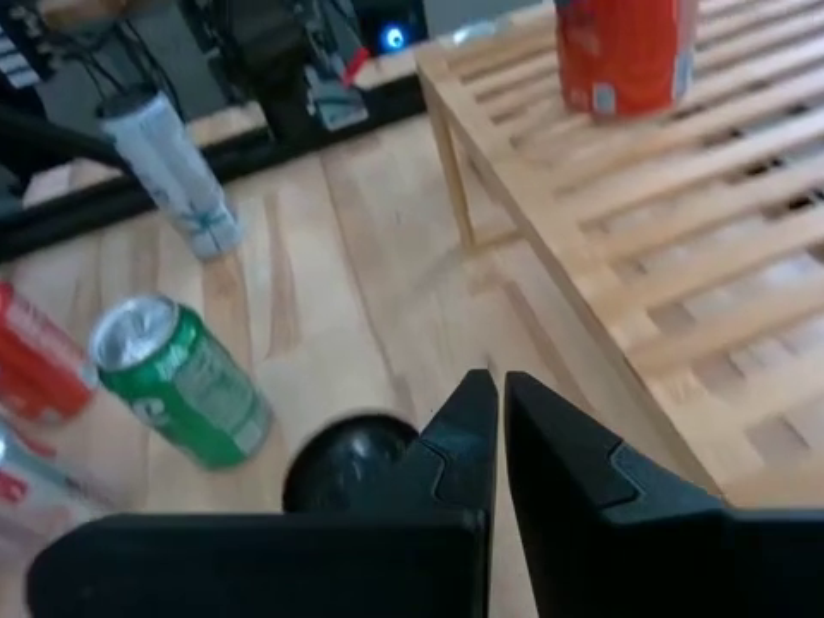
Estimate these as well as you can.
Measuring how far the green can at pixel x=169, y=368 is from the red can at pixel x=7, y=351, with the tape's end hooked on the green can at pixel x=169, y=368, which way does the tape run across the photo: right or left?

Left

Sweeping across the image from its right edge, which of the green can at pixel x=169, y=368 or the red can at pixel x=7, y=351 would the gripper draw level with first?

The green can

